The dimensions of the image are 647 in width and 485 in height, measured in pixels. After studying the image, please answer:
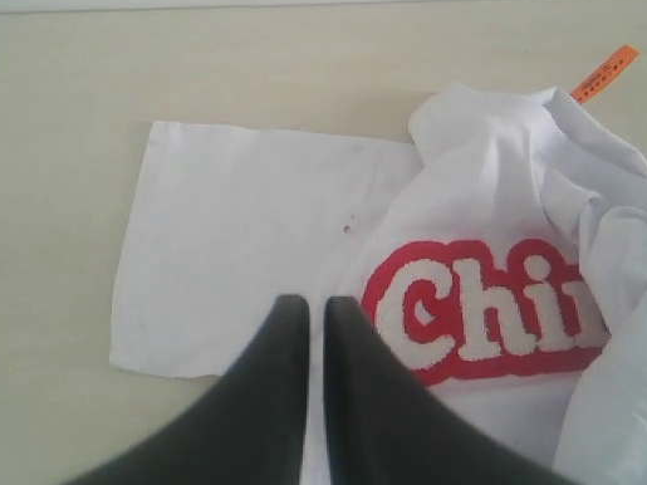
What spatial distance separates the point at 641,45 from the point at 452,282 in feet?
0.871

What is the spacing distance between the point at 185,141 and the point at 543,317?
9.97 inches

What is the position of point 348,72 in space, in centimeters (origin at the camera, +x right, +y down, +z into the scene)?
(1.8, -12.3, 44.1)

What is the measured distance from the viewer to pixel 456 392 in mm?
367

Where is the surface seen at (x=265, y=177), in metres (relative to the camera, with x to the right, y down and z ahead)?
(-0.037, -0.042, 0.397)

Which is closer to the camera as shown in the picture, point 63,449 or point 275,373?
point 275,373

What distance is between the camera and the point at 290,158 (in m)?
0.404

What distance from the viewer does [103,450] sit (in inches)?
13.15

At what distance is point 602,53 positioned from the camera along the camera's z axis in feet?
1.539

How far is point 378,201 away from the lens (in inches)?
15.31

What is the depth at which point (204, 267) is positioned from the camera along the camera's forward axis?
0.368m

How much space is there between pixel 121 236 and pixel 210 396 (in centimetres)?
32.3

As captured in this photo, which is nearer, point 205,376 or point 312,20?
point 205,376

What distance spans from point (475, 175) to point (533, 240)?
71 mm

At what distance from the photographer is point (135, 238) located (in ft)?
1.236

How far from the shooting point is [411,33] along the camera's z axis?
1.509 feet

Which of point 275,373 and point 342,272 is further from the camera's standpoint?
point 342,272

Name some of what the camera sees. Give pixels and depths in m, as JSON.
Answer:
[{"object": "lettering", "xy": [481, 310], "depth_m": 0.377}]
